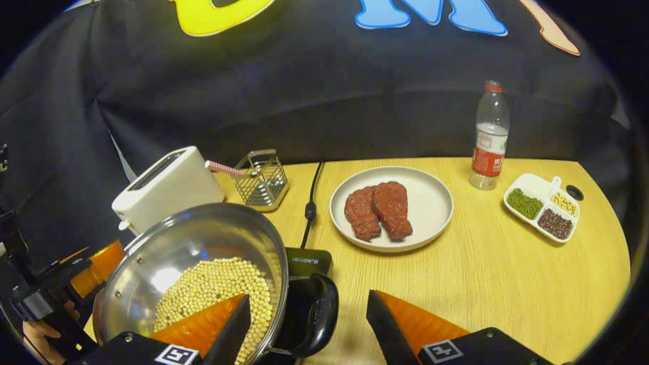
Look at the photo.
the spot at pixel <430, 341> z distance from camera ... 3in
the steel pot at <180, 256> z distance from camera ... 10in
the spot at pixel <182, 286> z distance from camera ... 9in
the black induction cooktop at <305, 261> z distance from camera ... 10in
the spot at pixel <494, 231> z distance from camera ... 11in
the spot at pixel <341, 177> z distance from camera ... 19in
